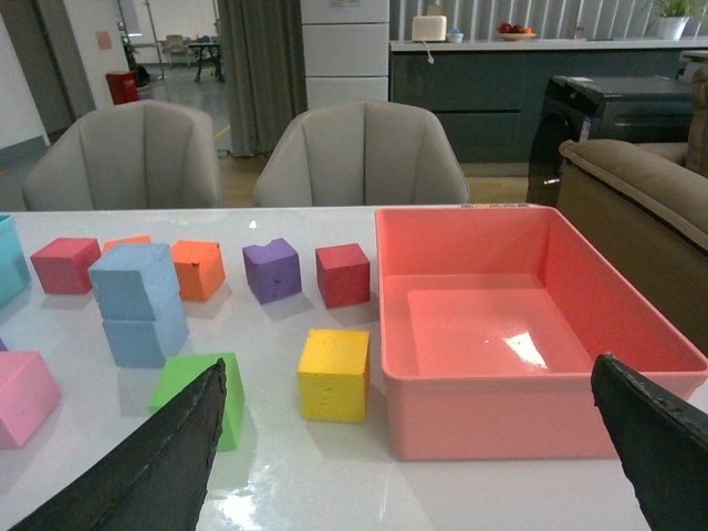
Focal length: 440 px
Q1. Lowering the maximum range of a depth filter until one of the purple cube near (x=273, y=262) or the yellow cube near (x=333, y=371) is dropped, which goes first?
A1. The purple cube

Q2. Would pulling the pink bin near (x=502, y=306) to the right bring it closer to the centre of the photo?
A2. No

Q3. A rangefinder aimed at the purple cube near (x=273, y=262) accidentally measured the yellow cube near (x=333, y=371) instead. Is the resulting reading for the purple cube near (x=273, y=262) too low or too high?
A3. Too low

